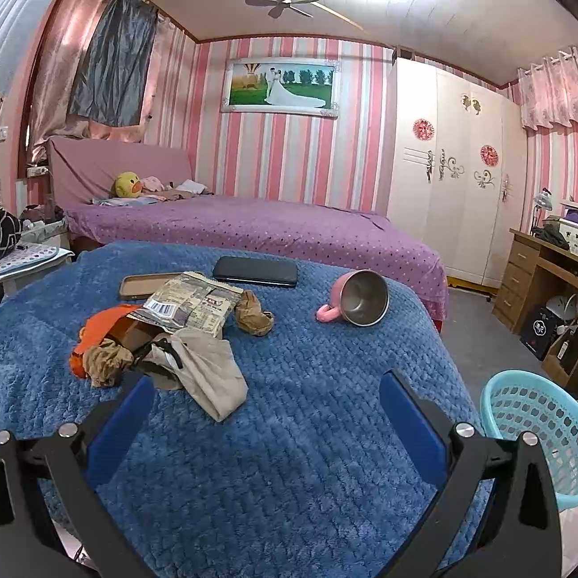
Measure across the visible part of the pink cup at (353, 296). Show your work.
Real size ≈ 7.5 cm
Opposite edges: (350, 323), (357, 270)
Size in pixels = √((357 - 350)² + (323 - 270)²) = 53 px
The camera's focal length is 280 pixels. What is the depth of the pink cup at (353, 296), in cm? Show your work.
Distance = focal length × real size / size in pixels = 280 × 7.5 / 53 = 39.6 cm
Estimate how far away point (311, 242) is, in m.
1.078
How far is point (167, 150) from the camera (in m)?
2.510
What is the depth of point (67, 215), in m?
1.289
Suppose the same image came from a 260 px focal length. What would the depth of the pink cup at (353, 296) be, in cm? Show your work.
Distance = focal length × real size / size in pixels = 260 × 7.5 / 53 = 36.8 cm
